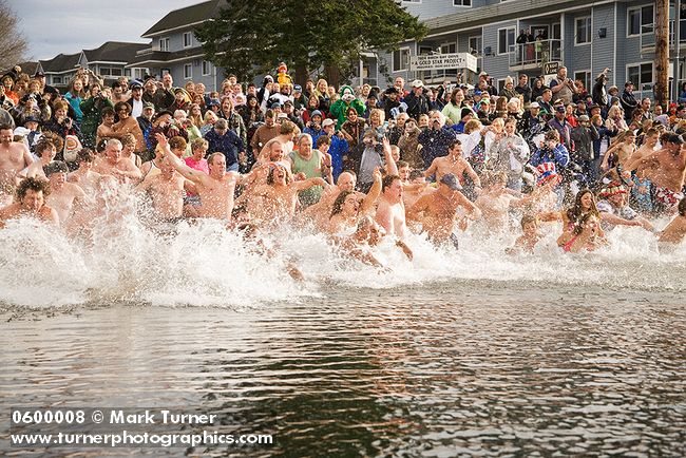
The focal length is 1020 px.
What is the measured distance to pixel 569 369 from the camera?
230 inches

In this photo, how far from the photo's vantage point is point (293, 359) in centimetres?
616

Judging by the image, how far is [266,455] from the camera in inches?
167

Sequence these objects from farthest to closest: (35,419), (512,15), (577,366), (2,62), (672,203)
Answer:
1. (2,62)
2. (512,15)
3. (672,203)
4. (577,366)
5. (35,419)

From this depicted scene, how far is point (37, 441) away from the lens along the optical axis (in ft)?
14.4

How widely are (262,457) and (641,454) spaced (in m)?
1.58

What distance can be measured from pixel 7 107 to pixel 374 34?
20.2 m

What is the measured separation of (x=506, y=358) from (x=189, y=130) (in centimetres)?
965

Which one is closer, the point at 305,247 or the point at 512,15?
the point at 305,247

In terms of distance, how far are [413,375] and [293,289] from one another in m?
4.31

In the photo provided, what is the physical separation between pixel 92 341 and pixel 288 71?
26.9 m

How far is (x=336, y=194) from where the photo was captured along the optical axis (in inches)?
493

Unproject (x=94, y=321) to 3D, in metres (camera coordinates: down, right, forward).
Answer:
(0.70, -1.89, 7.73)

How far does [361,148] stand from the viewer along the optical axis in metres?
15.4

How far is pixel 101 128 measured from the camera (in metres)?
14.2

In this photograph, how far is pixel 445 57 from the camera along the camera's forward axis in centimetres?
2264

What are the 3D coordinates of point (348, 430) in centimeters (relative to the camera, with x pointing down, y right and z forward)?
(91, 3, 462)

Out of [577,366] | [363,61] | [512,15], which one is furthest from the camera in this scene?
[512,15]

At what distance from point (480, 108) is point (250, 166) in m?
5.14

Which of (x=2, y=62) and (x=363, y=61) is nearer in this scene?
(x=363, y=61)

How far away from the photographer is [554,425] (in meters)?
4.67

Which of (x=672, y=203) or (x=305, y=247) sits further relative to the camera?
(x=672, y=203)

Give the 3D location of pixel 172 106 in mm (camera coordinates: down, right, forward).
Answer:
(-1968, -2728, 16297)
